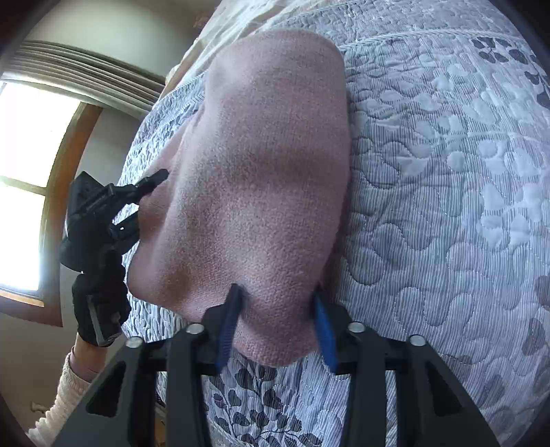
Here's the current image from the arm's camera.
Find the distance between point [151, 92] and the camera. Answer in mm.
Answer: The camera is 926 millimeters from point [151, 92].
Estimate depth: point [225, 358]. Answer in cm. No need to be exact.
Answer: Approximately 7 centimeters.
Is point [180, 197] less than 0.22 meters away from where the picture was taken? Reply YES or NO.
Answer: YES.
